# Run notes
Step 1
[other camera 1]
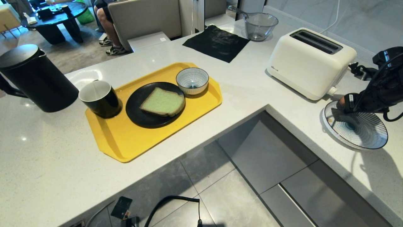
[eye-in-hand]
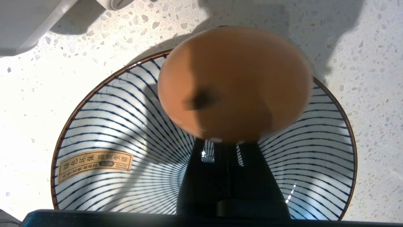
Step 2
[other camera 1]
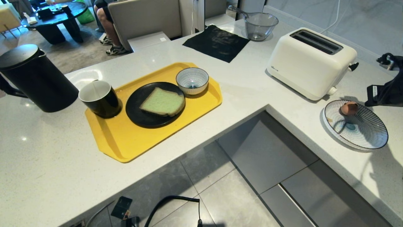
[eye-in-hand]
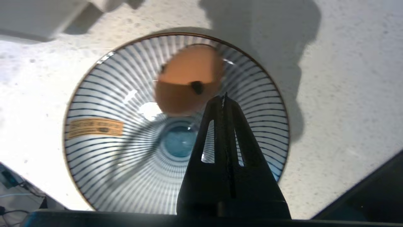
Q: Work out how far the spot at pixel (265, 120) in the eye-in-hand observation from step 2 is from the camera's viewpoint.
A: I'd estimate 186 millimetres.
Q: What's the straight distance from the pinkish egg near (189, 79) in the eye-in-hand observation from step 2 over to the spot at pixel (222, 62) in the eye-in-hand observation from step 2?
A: Around 33 millimetres, point to point.
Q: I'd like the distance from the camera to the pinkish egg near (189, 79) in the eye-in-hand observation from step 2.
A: About 162 millimetres.
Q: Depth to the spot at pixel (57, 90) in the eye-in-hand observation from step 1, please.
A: It's roughly 130 millimetres from the lens.
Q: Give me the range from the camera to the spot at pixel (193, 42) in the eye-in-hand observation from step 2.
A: Approximately 169 millimetres.
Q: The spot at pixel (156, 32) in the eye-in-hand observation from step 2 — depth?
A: I'd say 171 millimetres.
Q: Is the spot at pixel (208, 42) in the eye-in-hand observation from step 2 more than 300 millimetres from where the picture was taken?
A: no
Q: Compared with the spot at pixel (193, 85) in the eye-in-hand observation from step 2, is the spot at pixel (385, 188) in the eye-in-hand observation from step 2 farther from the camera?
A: yes
